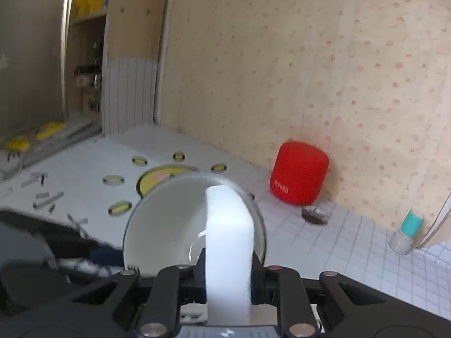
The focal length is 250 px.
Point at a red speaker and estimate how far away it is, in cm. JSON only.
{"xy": [300, 167], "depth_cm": 34.2}
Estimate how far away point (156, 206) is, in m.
0.179
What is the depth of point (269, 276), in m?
0.098
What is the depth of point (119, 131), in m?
0.498
